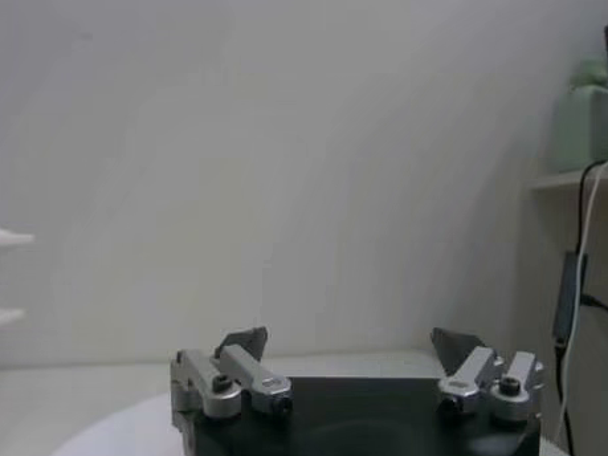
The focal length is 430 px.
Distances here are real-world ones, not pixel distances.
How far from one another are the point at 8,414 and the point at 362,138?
1.886 ft

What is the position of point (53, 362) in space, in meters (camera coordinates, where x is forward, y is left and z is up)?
(0.627, 0.352, -0.190)

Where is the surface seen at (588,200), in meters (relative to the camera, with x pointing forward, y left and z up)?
(0.607, -0.417, 0.040)

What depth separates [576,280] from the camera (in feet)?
1.836

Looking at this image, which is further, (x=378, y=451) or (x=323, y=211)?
(x=323, y=211)

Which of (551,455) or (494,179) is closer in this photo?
(551,455)

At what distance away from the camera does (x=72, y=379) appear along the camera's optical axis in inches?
22.74

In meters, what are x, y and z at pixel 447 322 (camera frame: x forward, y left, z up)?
(0.729, -0.247, -0.163)

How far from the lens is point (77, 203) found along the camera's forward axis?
627 mm

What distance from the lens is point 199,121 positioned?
2.137ft

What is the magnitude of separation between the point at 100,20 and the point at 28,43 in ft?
0.322

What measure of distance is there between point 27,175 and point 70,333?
22.7 centimetres

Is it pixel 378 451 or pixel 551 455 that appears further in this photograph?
pixel 551 455

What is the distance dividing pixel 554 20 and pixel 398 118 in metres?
0.352

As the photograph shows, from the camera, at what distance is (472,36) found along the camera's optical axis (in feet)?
2.363

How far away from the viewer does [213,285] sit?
66.2cm

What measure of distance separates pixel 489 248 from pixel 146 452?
607mm

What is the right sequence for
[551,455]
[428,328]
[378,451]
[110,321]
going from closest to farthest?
[378,451]
[551,455]
[110,321]
[428,328]

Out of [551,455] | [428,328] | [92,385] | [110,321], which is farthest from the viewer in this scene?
[428,328]

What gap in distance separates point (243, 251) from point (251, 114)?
0.207m

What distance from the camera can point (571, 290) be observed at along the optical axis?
1.854ft

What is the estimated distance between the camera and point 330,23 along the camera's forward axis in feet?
2.229

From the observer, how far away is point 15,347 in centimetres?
62.0
